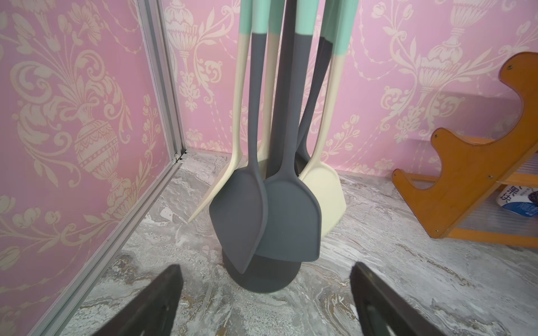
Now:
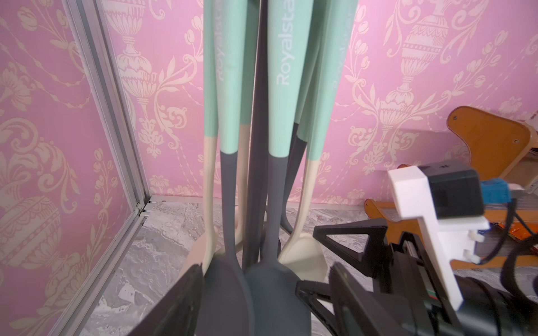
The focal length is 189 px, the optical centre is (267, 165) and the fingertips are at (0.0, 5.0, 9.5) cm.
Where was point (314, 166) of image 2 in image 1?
[339, 61]
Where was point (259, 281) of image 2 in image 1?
[277, 190]
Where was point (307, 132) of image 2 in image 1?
[333, 32]
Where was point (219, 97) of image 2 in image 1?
out of view
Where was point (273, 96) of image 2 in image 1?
out of view
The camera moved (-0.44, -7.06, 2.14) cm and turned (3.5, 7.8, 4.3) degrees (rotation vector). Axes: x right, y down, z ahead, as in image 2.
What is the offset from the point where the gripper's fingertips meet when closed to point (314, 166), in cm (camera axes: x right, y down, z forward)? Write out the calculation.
Match in image 1: (339, 61)
Lens distortion: small, but non-square pixels can throw off triangulation
Depth ≈ 14.0 cm
Right of the camera = (x - centre x) * depth / focal length = (314 - 267) * 14.0 / 189 = 3.5 cm
Down from the camera = (y - centre y) * depth / focal length = (166 - 165) * 14.0 / 189 = 0.1 cm
Offset = (right, down, depth) - fingertips = (3.5, 0.1, 14.0) - (0.0, 5.0, 9.5) = (3.5, -4.9, 4.5) cm
Would the fingertips close on that exact spot? no
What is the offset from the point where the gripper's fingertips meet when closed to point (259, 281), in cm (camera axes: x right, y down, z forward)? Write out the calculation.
Match in image 1: (277, 190)
Lens distortion: small
Without the rotation = (277, 190) rotated by (-3.5, -7.8, -4.3) degrees = (254, 202)
Disparity in y = 202 - 281 = -79 px
Pixels from centre = 202 - 165 = 37 px
Depth = (focal length * move down - pixels from centre * move ahead) / disparity = (189 * (-7.06) - 37 * 2.14) / (-79) = (-1334.34 - 79.18) / (-79) = -1413.52 / (-79) = 17.9 cm
Right of the camera ≈ -0.7 cm
Down from the camera ≈ 10.4 cm
Offset = (right, down, depth) - fingertips = (-0.7, 10.4, 17.9) - (0.0, 5.0, 9.5) = (-0.7, 5.4, 8.4) cm
Would the fingertips close on that exact spot? no
